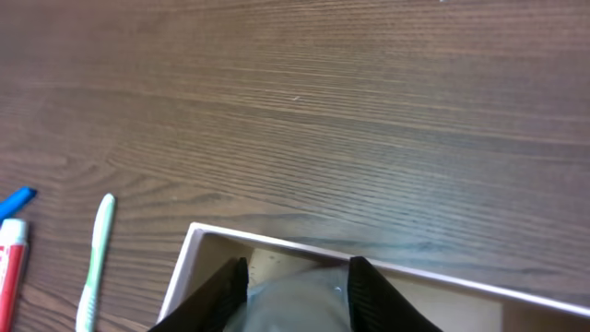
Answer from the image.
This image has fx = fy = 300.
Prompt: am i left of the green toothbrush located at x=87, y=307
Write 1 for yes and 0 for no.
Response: 0

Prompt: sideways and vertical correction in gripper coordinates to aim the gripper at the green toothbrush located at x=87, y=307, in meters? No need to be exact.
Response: left: 0.17 m, down: 0.14 m

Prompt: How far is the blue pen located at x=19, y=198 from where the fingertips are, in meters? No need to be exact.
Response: 0.34 m

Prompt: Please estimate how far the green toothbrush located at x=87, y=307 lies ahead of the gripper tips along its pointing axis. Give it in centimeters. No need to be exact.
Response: 10 cm

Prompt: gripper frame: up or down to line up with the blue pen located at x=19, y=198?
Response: down

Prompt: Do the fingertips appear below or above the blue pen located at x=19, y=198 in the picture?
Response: below

